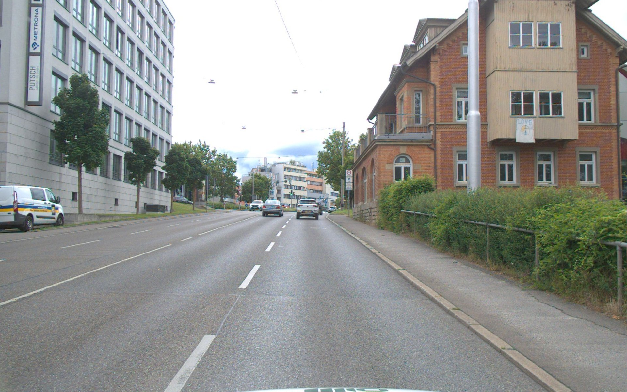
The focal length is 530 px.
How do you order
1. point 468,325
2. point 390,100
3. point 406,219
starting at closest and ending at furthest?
1. point 468,325
2. point 406,219
3. point 390,100

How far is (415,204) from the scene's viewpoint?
19372 millimetres

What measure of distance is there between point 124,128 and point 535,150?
33.8m

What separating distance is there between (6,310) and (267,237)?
13578 millimetres

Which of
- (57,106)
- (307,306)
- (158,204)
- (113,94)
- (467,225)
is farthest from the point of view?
(158,204)

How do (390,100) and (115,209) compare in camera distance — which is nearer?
(390,100)

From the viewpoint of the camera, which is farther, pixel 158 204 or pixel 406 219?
pixel 158 204

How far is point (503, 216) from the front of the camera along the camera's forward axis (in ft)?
35.8

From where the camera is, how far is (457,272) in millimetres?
10809

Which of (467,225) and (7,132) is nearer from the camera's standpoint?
(467,225)

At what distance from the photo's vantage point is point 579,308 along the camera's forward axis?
718cm

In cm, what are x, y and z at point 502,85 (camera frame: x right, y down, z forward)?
(968, -537, 2777)

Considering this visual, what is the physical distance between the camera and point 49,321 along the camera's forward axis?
630cm

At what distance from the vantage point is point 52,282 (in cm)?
901

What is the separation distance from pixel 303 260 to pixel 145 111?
1710 inches

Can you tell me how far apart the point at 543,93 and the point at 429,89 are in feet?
19.5

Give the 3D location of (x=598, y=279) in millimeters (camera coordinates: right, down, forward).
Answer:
(3996, 1185, 7543)

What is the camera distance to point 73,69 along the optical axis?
36.0 metres

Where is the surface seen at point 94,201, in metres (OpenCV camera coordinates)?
(-16.80, 0.63, 39.48)

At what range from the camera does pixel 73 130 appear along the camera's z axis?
3133cm

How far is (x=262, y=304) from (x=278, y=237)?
13.0 m

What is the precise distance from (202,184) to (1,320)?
195 feet

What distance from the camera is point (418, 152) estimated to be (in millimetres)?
28758
